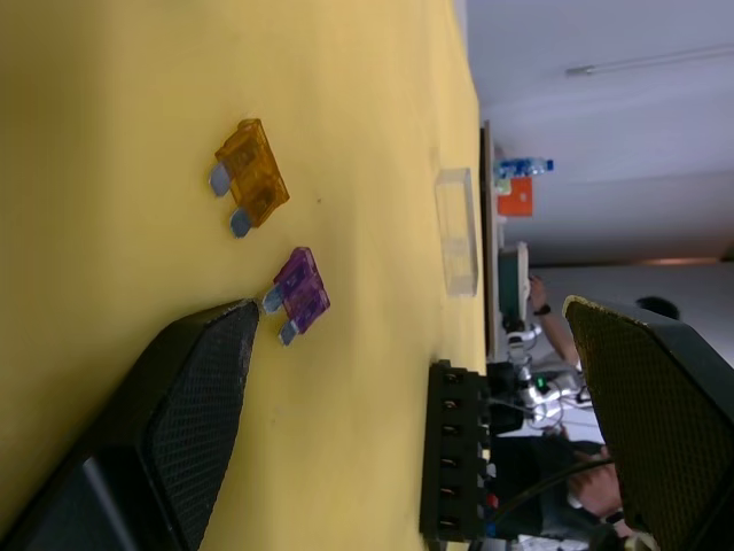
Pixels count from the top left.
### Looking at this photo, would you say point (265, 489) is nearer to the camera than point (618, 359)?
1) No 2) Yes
1

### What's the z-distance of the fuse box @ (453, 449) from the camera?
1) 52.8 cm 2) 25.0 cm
2

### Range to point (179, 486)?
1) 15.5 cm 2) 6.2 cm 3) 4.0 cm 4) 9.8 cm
2

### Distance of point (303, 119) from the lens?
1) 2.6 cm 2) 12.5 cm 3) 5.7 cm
2

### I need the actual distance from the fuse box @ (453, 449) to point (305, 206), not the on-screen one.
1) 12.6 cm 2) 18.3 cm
2

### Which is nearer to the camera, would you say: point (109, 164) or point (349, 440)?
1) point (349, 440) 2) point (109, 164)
2

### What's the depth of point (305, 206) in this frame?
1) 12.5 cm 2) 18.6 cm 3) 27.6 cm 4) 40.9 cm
1

